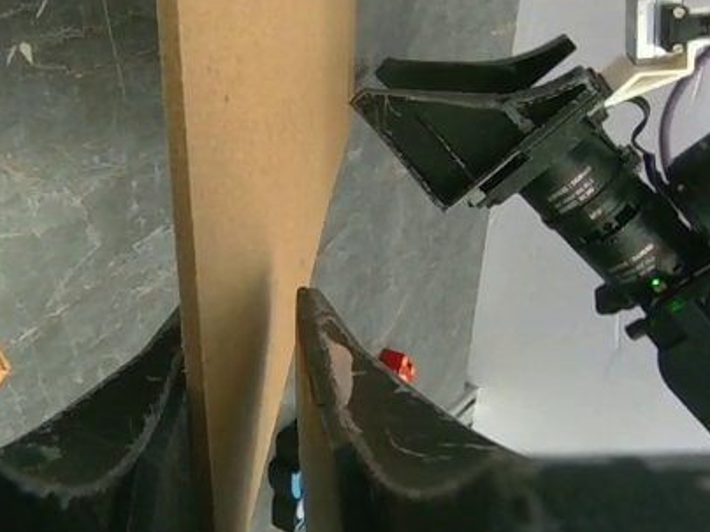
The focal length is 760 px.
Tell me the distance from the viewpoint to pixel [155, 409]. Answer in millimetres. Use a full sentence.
Pixel [155, 409] lies at roughly 86 millimetres from the camera.

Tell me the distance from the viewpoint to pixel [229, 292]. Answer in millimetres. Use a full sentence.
Pixel [229, 292] lies at roughly 121 millimetres from the camera.

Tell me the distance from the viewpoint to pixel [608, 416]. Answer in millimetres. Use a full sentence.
Pixel [608, 416] lies at roughly 830 millimetres from the camera.

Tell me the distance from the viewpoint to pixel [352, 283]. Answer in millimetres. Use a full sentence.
Pixel [352, 283] lies at roughly 546 millimetres from the camera.

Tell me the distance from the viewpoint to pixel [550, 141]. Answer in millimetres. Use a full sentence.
Pixel [550, 141] lies at roughly 398 millimetres from the camera.

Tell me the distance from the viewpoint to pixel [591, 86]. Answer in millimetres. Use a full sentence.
Pixel [591, 86] lies at roughly 387 millimetres from the camera.

